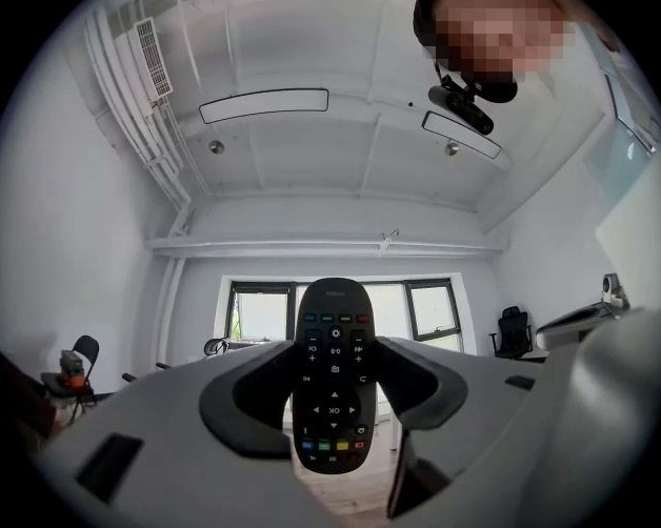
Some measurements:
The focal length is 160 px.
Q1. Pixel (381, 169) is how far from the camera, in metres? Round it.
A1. Roughly 2.1 m

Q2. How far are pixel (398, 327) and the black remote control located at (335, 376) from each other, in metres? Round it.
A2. Roughly 2.4 m

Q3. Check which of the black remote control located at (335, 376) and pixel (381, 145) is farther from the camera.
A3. Pixel (381, 145)

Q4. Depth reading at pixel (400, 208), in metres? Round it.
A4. Roughly 2.4 m

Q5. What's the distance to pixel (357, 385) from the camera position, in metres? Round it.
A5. Roughly 0.1 m

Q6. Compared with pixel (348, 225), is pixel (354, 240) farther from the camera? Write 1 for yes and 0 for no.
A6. 0

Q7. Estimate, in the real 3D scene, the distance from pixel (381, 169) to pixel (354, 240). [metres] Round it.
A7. Roughly 1.4 m

